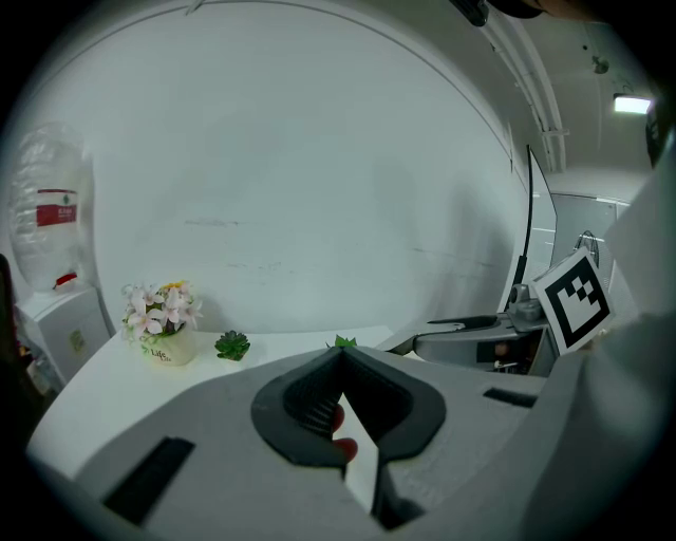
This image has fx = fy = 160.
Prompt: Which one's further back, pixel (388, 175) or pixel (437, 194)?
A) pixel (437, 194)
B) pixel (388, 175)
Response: A

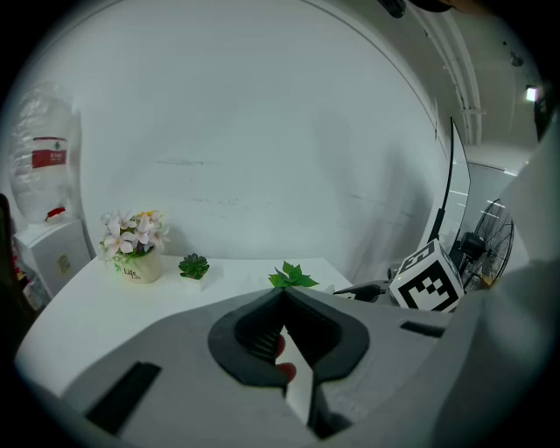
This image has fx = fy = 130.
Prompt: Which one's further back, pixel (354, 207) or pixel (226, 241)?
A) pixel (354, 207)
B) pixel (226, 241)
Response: A

